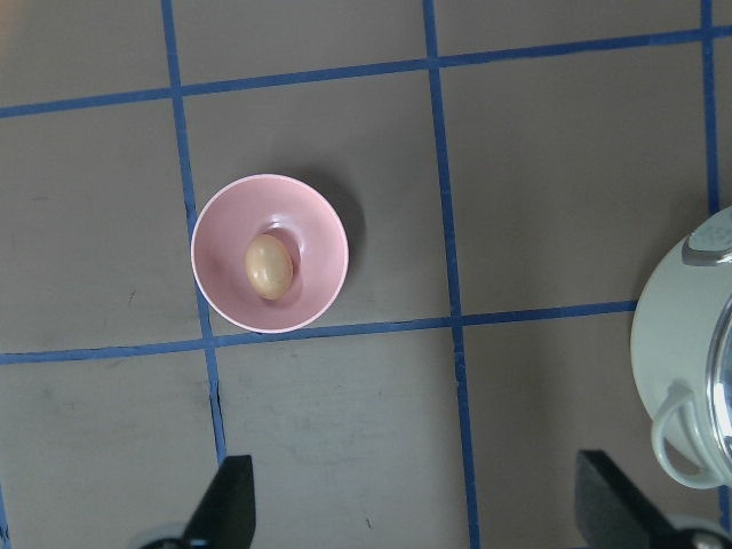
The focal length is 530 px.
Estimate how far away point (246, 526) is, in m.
0.138
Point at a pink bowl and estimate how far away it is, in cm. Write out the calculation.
Location: (320, 219)
Edge pixels: (269, 174), (269, 333)
Apparent span = 333 - 174 = 159 px
Actual span ≈ 13.6 cm
Distance = focal length · actual span / apparent span = 530 · 13.6 / 159 = 45.3 cm
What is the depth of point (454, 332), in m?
0.505
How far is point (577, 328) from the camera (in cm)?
49.8
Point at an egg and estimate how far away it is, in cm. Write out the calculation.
Location: (269, 267)
Edge pixels: (269, 236), (269, 300)
Apparent span = 300 - 236 = 64 px
Actual span ≈ 5.8 cm
Distance = focal length · actual span / apparent span = 530 · 5.8 / 64 = 48.0 cm
